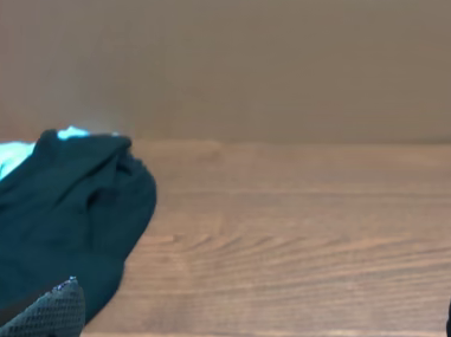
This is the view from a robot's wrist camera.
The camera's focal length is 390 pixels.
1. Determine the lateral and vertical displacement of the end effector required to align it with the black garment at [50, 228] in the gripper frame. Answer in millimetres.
211 millimetres left / 147 millimetres down
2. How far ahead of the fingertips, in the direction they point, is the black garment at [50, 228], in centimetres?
23.1 centimetres
